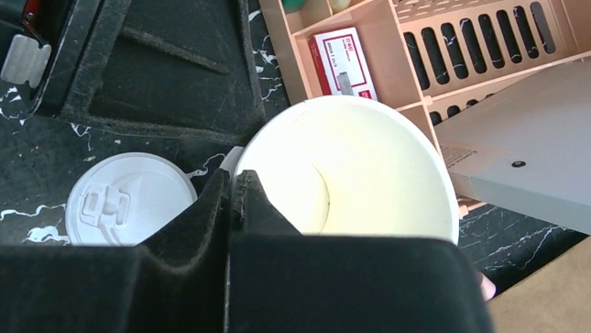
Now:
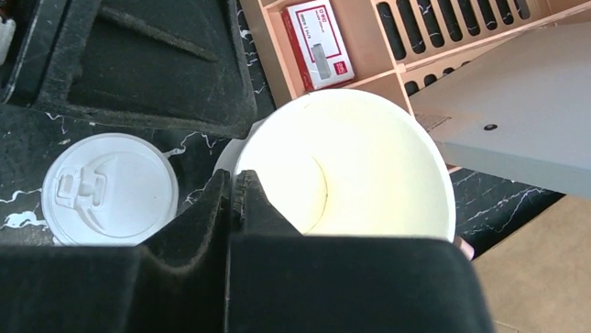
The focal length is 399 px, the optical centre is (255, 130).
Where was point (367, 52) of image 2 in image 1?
[393, 82]
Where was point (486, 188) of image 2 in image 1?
[508, 223]
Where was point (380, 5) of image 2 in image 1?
[406, 35]
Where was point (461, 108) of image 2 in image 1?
[487, 142]
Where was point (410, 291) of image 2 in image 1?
on the gripper
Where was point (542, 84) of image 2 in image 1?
[572, 122]
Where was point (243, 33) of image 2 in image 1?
[268, 58]
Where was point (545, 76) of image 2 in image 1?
[574, 114]
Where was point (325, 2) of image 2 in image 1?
[352, 31]
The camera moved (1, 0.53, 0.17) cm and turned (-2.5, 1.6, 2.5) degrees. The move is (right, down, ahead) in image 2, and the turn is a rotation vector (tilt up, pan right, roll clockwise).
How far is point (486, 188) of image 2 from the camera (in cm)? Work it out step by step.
Same point in image 1: (508, 223)
Lens distortion: small
Without the rotation = (508, 223) rotated by (2.5, -1.6, -2.5) degrees = (494, 193)
Shift in x = 494 − 486 = 8 px, too small to triangulate
Depth ≈ 39.2 cm
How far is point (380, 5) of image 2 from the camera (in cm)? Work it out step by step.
Same point in image 1: (406, 35)
Lens distortion: small
Without the rotation = (406, 35) rotated by (2.5, -1.6, -2.5) degrees = (390, 11)
Shift in x = 390 − 380 = 10 px
Pixels from centre = 390 − 255 = 135 px
Depth = (focal length × move right − pixels from centre × move ahead) ÷ shift = (399 × 1 − 135 × 0.17) ÷ 10 = (399 − 22.95) ÷ 10 = 376.05 ÷ 10 = 37.6 cm
